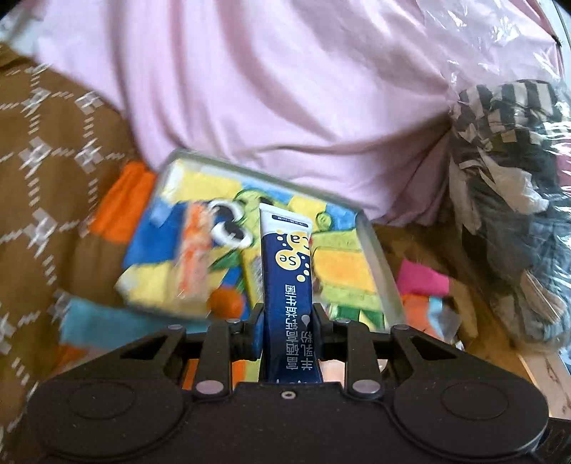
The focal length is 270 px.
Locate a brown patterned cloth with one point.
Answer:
(43, 178)

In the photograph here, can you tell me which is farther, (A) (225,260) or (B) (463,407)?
(A) (225,260)

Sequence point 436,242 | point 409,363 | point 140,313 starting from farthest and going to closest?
point 436,242
point 140,313
point 409,363

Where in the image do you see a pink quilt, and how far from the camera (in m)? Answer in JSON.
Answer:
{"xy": [286, 89], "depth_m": 0.337}

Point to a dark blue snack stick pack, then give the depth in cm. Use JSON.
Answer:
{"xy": [287, 286], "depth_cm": 14.5}

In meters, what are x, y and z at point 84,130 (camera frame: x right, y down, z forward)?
(-0.215, -0.123, 0.201)

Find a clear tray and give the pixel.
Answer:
(378, 257)

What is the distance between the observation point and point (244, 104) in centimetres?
34.3

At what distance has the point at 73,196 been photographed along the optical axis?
194mm

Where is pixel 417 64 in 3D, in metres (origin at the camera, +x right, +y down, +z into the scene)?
(0.232, -0.326, 0.357)

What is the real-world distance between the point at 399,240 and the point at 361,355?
424 mm

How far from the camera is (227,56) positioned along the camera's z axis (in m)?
0.299

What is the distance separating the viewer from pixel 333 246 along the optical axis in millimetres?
430

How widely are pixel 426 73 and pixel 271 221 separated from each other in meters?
0.452

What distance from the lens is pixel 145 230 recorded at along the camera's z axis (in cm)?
25.1

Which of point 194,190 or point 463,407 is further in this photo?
point 194,190

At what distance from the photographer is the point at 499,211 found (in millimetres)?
326

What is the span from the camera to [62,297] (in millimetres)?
181

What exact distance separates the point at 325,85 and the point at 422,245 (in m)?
0.333

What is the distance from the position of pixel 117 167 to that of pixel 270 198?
239mm

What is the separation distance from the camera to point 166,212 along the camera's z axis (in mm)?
296
